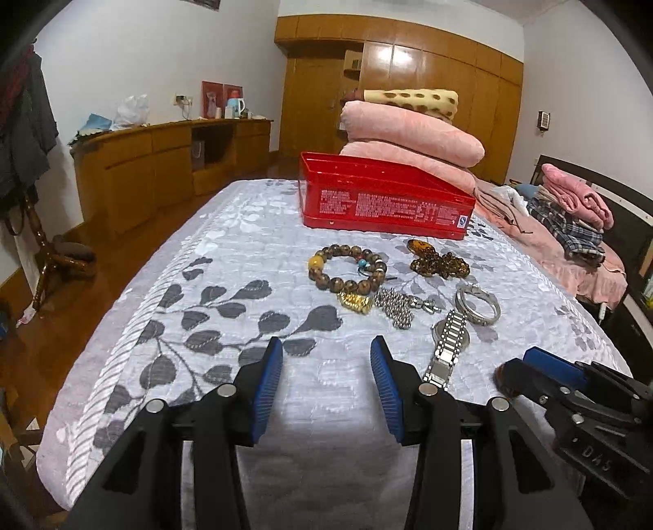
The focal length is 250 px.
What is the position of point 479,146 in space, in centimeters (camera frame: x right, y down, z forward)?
(67.1, -57.9, 84.1)

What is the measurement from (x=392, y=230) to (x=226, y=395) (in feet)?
0.955

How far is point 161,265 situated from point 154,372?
4.89 inches

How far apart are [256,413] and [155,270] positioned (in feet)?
0.630

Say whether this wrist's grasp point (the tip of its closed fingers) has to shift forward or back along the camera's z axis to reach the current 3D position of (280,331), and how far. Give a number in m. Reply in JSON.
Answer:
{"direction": "forward", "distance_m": 0.027}

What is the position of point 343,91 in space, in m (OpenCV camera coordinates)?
(0.247, -2.690, 2.899)

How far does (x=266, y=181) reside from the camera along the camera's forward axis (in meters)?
0.472

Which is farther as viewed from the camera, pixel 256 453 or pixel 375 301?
pixel 375 301

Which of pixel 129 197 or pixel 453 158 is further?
pixel 129 197

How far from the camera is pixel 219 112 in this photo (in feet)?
5.810

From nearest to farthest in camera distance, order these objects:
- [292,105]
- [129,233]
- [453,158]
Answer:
[453,158] → [129,233] → [292,105]

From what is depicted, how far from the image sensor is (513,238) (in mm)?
789

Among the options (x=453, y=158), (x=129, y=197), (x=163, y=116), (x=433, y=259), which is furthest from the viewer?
(x=163, y=116)

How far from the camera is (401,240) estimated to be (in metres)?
0.306

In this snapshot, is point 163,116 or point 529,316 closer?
point 529,316

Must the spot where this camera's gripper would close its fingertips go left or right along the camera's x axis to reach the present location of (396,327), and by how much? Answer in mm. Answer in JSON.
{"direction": "right", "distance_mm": 50}

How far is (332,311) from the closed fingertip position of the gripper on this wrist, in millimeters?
51

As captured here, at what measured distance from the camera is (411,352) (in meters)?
0.154

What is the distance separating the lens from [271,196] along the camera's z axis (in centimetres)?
39.4

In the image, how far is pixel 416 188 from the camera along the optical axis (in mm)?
286

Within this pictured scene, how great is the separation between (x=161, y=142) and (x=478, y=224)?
1730 mm

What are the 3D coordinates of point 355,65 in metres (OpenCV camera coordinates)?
(0.403, -2.953, 2.548)

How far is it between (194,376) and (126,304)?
3.80 inches

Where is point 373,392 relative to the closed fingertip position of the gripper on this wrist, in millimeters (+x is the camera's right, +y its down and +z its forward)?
(26, 29, -4)

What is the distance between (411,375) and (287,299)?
4.68 inches

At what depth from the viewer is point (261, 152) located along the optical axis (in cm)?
251.1

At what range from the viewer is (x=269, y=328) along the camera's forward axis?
158mm
